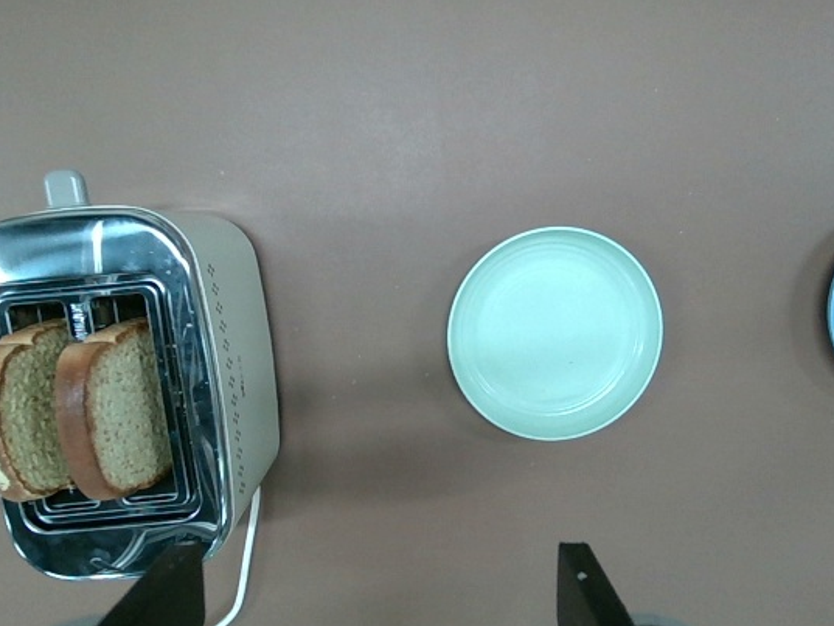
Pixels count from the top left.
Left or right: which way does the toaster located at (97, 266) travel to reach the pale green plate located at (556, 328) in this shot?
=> Right
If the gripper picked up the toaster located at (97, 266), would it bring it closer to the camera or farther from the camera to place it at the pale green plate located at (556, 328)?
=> Farther
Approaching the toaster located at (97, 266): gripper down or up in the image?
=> Up
